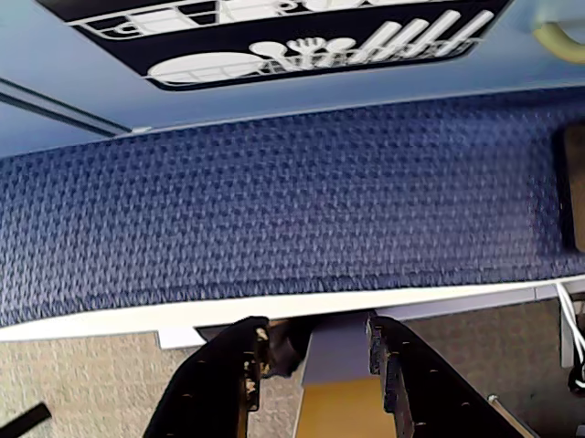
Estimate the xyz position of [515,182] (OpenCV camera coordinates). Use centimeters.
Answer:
(8.9, -1.4, 25.9)

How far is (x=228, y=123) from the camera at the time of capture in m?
0.258

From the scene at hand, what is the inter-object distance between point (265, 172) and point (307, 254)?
0.040m

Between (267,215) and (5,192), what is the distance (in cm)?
12.1

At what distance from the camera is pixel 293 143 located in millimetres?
259

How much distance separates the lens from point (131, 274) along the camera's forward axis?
26.8 cm

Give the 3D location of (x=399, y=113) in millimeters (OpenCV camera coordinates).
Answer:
(37, -44, 256)

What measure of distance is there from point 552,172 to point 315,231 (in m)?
0.107

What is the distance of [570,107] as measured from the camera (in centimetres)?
25.2

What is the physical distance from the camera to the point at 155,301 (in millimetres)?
270

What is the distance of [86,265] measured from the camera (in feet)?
0.880

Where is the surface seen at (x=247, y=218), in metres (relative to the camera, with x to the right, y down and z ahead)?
(-0.029, 0.001, 0.264)

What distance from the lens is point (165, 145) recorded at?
0.851 ft

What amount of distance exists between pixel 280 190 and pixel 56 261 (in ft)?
0.356

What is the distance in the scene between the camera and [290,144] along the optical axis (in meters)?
0.259

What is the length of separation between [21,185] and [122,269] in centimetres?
6.0

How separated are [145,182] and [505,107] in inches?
6.29

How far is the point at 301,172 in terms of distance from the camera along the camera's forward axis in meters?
0.261
